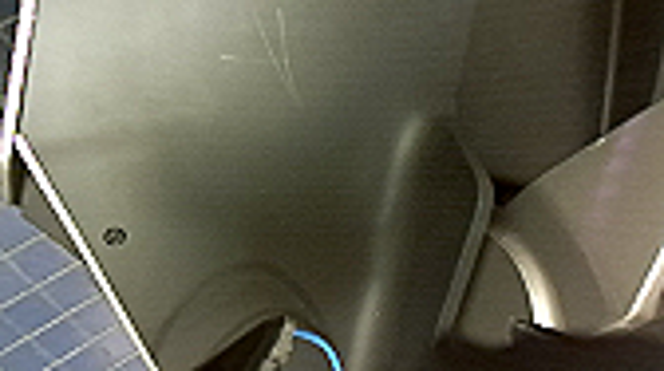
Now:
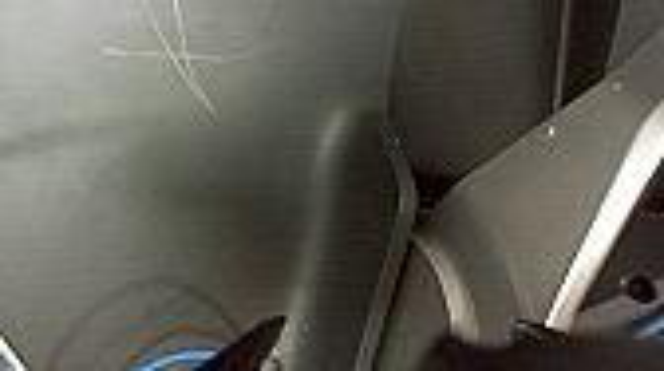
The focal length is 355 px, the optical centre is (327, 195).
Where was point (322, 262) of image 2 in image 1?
[395, 254]
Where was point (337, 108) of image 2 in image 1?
[414, 112]
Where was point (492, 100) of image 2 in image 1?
[546, 108]
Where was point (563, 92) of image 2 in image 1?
[614, 102]
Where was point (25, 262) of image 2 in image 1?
[146, 242]
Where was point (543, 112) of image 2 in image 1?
[592, 123]
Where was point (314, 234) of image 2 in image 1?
[389, 228]
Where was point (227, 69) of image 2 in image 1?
[321, 75]
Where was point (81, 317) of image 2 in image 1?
[186, 294]
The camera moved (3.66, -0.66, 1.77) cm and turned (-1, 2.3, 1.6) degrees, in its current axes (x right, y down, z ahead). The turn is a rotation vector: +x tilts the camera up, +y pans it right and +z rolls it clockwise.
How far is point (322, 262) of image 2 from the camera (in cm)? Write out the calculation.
In image 1: (395, 254)
Lens distortion: small
With the camera's turn undone = (395, 254) rotated by (1, -2.3, -1.6) degrees = (382, 246)
Disparity in x = 382 - 322 = 60 px
Pixels from centre = 382 - 327 = 55 px
Depth = (focal length × move right - pixels from centre × move ahead) / disparity = (355 × 3.66 - 55 × 1.77) / 60 = (1299.3 - 97.35) / 60 = 1201.95 / 60 = 20.0 cm
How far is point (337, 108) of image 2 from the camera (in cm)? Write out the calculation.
In image 1: (414, 112)
Lens distortion: small
With the camera's turn undone = (414, 112) rotated by (1, -2.3, -1.6) degrees = (397, 104)
Disparity in x = 397 - 337 = 60 px
Pixels from centre = 397 - 327 = 70 px
Depth = (focal length × move right - pixels from centre × move ahead) / disparity = (355 × 3.66 - 70 × 1.77) / 60 = (1299.3 - 123.9) / 60 = 1175.4 / 60 = 19.6 cm
